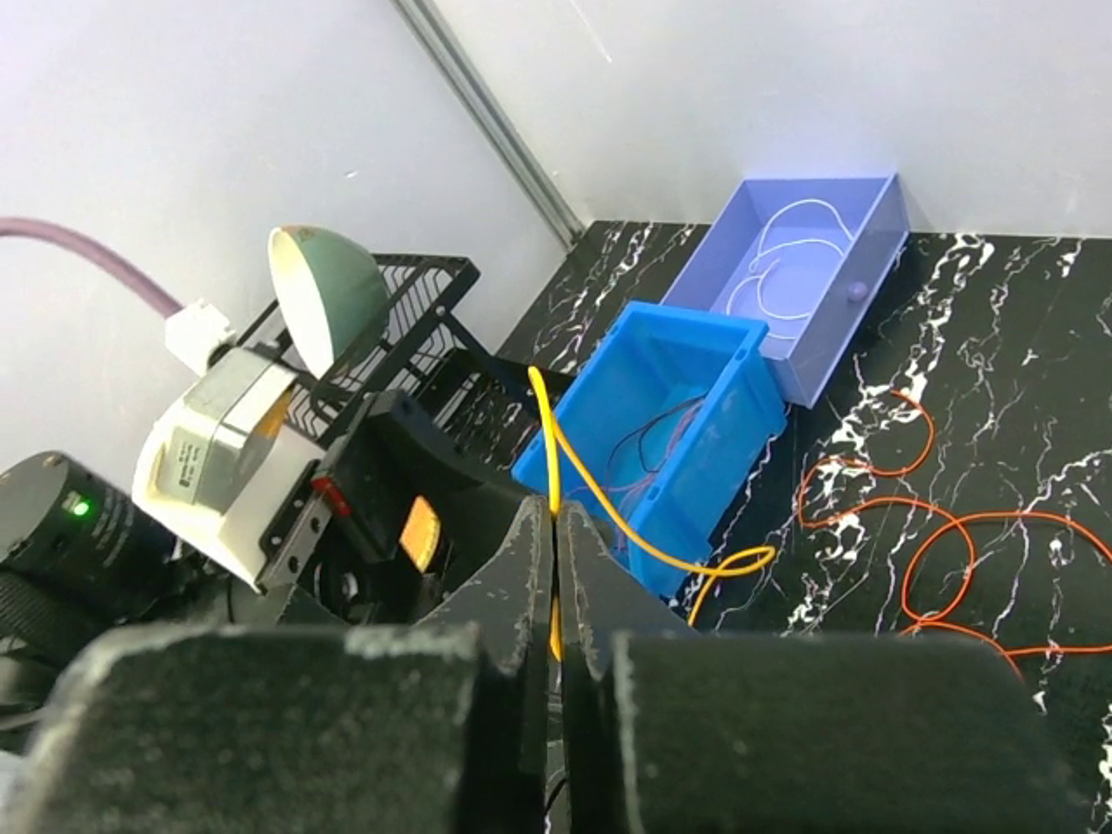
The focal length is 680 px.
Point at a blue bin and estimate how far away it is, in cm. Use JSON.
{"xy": [662, 357], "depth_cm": 67.9}
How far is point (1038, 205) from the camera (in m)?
0.573
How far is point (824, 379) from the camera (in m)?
0.621
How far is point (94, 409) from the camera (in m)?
0.690
